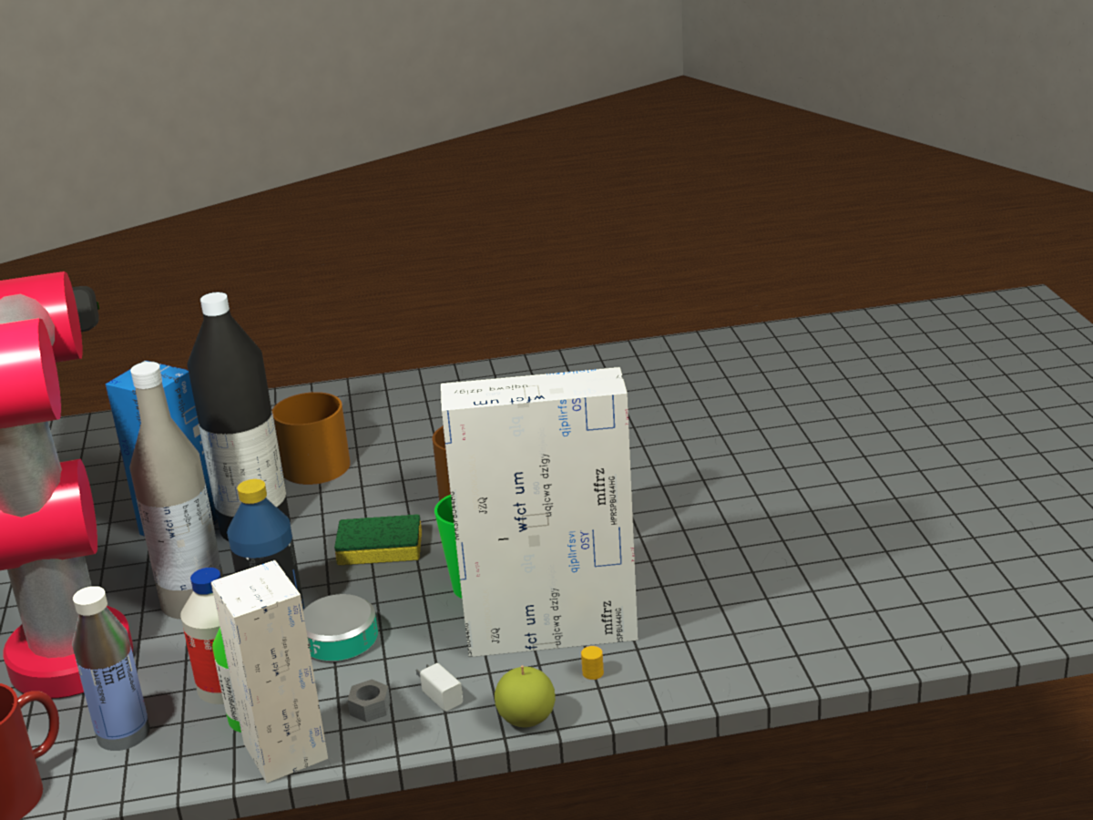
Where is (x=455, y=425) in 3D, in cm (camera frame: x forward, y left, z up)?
(148.8, 8.9, -1.6)

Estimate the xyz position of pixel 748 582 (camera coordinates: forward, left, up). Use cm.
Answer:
(170.9, -22.9, -19.6)

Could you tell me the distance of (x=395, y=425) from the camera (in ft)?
6.873

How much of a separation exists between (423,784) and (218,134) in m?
3.726

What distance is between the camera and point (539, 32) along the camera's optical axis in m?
5.461

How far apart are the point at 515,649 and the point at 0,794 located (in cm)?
53.1

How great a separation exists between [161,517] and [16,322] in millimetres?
298

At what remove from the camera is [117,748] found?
152.0 cm

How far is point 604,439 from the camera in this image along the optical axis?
59.37 inches

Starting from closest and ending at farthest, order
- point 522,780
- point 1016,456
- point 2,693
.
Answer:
point 2,693 < point 1016,456 < point 522,780

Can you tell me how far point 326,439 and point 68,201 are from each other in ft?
9.955

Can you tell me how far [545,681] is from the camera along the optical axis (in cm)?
149.8

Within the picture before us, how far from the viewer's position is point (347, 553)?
1784 millimetres

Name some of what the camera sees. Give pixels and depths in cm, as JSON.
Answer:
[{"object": "sponge", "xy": [378, 539], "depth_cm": 179.0}]

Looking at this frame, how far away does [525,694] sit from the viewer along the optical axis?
1.482 m

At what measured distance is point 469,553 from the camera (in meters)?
1.558

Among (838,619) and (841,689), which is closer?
(841,689)

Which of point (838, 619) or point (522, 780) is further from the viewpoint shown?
point (522, 780)
